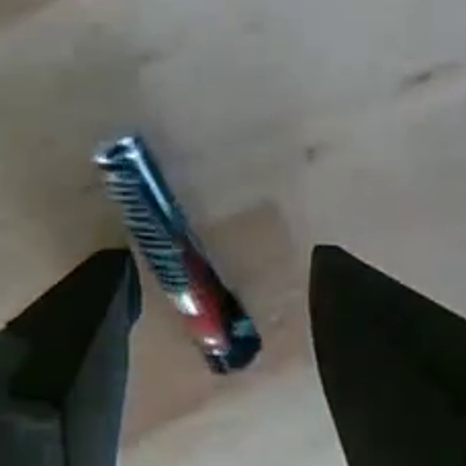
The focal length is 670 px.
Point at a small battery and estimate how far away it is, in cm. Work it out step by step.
Pixel: (176, 258)
Opposite edges: (110, 144), (244, 366)
Size in pixels = sqrt((244 - 110)**2 + (366 - 144)**2) = 259 px
True size ~ 4.4 cm
Depth = focal length * true size / size in pixels = 670 * 4.4 / 259 = 11.4 cm
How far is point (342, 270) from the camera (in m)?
0.094
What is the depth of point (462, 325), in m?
0.076
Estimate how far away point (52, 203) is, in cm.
10.4
